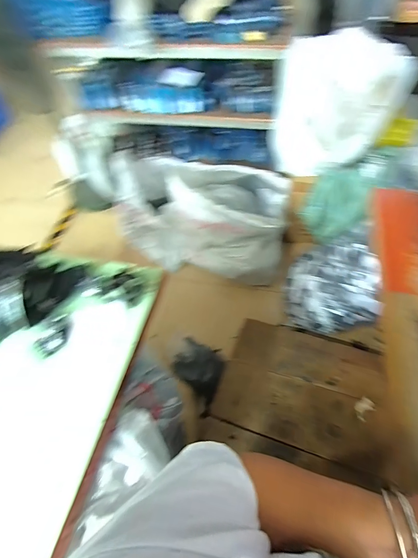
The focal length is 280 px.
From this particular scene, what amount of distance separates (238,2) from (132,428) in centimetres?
156.9

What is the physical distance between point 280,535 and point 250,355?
3.499 ft

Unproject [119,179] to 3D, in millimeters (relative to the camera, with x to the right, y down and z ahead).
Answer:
(-442, -509, 1554)

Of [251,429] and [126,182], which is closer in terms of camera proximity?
[251,429]

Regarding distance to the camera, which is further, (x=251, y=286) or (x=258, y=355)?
(x=251, y=286)

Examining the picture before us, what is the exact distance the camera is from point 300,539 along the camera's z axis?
254 millimetres

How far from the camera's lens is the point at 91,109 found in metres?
1.630

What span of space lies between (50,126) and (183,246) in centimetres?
147.9

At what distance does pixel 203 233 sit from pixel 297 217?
0.537m

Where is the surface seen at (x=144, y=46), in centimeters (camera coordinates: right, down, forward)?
(-25.5, -98.0, 127.6)

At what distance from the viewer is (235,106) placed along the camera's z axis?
1405mm

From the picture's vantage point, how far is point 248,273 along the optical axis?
1.676m

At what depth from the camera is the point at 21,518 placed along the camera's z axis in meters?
0.741

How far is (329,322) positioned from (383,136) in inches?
32.74

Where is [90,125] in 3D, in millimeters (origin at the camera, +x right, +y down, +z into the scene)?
(-667, -888, 1789)

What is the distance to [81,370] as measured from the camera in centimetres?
91.9

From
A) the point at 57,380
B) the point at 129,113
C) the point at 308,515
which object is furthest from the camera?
the point at 129,113

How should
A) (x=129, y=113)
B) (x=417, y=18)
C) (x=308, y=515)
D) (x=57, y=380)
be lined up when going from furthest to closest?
(x=129, y=113) > (x=417, y=18) > (x=57, y=380) > (x=308, y=515)

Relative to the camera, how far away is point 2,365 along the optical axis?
88.9cm

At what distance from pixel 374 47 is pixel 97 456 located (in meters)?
1.553

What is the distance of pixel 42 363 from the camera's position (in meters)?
0.914

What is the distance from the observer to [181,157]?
5.497 feet

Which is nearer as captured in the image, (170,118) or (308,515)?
(308,515)
